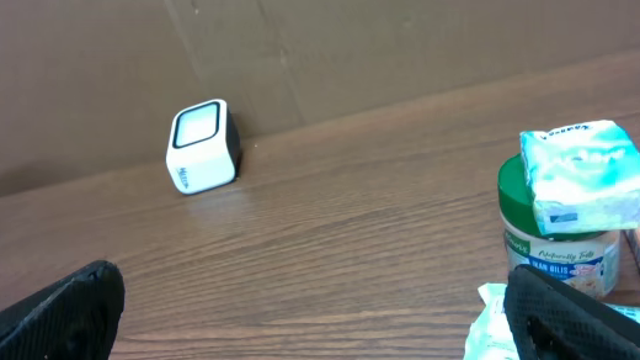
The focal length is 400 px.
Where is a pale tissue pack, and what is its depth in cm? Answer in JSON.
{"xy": [588, 174], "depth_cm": 20.0}
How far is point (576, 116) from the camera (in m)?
0.434
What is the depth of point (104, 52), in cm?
65.5
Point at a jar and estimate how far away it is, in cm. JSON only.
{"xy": [579, 257], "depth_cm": 21.6}
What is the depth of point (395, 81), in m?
0.601
